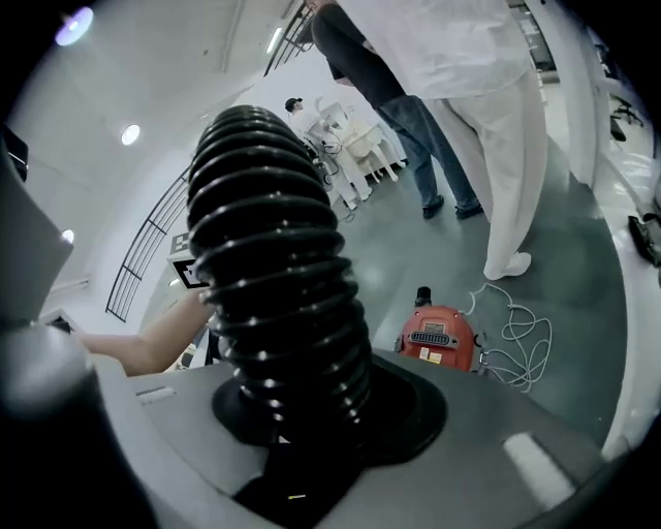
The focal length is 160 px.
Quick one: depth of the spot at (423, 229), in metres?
Around 1.177 m.
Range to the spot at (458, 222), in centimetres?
Looks like 95.9 cm.
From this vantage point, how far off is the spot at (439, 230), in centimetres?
It's roughly 105.3 cm from the lens.
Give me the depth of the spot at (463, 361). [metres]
Roughly 0.308 m from the viewpoint.
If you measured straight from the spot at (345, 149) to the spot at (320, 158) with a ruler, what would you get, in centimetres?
About 37.8 cm.
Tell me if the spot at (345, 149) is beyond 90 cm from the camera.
Yep
